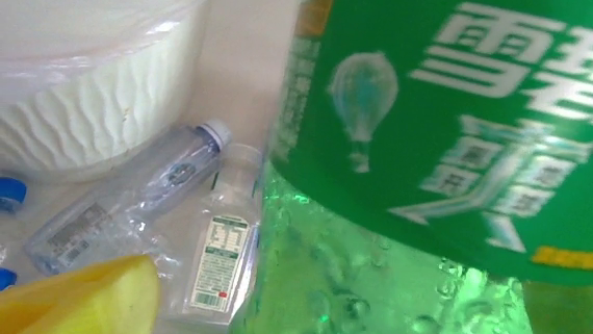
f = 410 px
(1) How far does the bottle seen at column 215, row 288 sit from the gripper fingertips?
Solution: 10.0 in
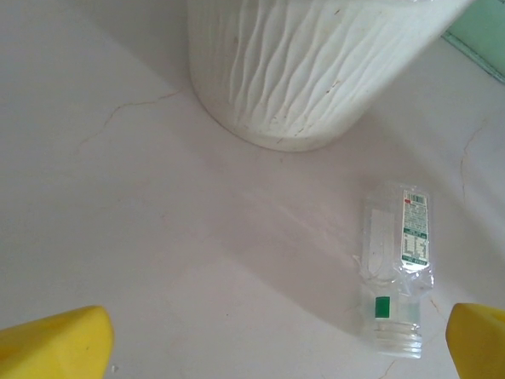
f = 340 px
(2) How far does the bottle seen at column 396, row 262 sit from the gripper fingertips?
Solution: 9.3 in
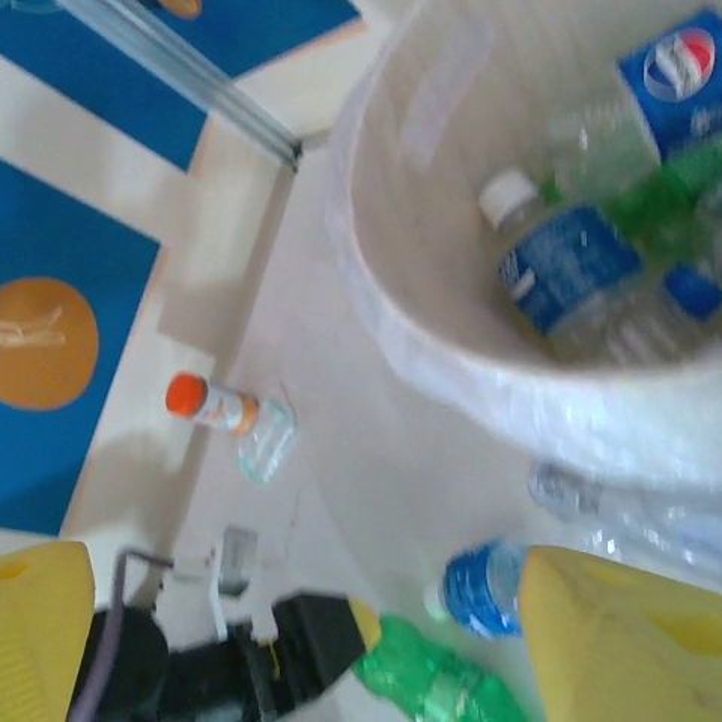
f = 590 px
(3) How far does the green bottle seen at column 409, row 670 sit from the gripper fingertips?
Solution: 15.9 in
